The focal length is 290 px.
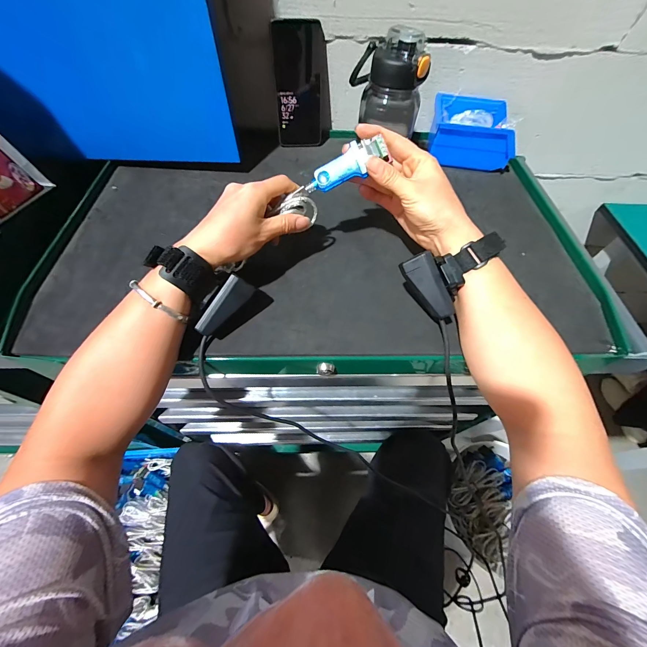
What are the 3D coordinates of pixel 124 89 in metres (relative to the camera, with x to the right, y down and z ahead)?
(-0.371, -0.436, 0.534)

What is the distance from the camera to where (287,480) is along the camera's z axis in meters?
1.029

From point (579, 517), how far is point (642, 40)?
0.707 m

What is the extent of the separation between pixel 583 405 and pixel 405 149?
297 millimetres

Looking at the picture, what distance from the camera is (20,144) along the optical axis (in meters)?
0.376

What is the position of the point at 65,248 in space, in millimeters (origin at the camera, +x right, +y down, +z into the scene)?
(-338, -97, 374)

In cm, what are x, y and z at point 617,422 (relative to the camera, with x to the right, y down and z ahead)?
(115.1, 38.6, 112.0)

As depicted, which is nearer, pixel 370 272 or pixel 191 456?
pixel 370 272

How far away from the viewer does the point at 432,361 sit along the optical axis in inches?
12.50

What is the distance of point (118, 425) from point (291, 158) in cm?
48.1

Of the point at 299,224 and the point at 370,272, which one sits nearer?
the point at 299,224

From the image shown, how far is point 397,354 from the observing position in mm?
319

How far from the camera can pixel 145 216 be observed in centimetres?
40.6

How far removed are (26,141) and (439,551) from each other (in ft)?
2.924

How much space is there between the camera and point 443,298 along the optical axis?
29.0 centimetres

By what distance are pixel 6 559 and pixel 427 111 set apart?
74.1 cm

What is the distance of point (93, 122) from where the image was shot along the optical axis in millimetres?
471

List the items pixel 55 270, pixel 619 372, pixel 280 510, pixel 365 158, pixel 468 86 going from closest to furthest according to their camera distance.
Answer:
1. pixel 365 158
2. pixel 55 270
3. pixel 468 86
4. pixel 280 510
5. pixel 619 372

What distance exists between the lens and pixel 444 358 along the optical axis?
31.3 cm

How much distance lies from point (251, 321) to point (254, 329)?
0.012 meters

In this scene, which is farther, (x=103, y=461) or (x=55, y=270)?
(x=55, y=270)

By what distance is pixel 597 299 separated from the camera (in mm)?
359

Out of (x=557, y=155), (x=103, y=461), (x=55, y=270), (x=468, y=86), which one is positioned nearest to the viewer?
(x=103, y=461)
